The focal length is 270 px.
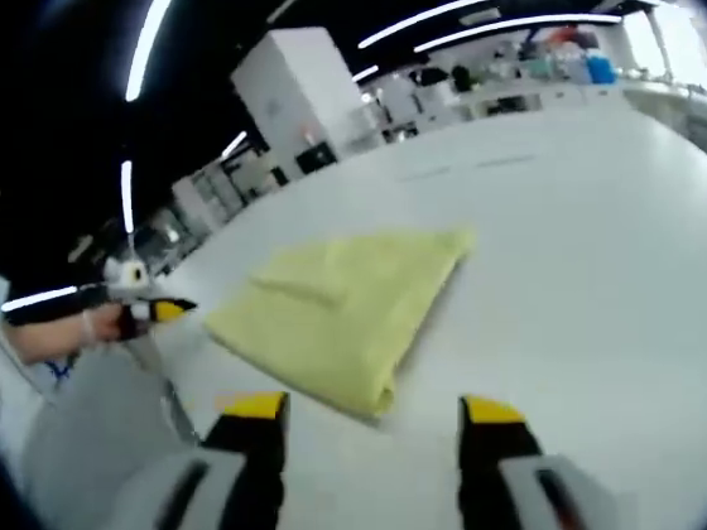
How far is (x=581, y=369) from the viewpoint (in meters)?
0.109

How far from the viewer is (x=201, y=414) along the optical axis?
238 millimetres

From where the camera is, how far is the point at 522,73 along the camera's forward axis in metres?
3.523

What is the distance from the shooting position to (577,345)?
12.3 cm

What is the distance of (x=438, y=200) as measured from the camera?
0.399 meters

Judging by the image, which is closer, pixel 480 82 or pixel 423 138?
pixel 423 138

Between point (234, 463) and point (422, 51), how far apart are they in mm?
6988

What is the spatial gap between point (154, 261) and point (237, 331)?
5.851 meters

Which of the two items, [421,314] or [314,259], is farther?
[314,259]

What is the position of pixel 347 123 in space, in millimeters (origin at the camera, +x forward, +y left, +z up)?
(2847, 85, 1697)

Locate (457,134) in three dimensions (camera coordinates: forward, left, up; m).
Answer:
(0.748, -0.336, 0.434)

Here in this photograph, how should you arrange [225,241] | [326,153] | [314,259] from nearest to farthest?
[314,259]
[225,241]
[326,153]

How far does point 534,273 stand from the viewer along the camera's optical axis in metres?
0.191

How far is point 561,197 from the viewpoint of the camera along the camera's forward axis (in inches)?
9.86

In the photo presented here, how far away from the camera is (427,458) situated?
0.121m

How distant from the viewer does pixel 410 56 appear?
4.545 m

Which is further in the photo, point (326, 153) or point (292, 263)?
point (326, 153)

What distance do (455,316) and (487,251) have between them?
0.289 feet

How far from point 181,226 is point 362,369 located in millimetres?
6167

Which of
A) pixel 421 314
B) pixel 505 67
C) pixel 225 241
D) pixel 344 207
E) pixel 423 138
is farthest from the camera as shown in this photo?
pixel 505 67

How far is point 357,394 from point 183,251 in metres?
5.925

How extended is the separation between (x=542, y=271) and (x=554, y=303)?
0.039m

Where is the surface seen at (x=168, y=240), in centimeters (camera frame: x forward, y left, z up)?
(474.8, 403.6, 56.4)
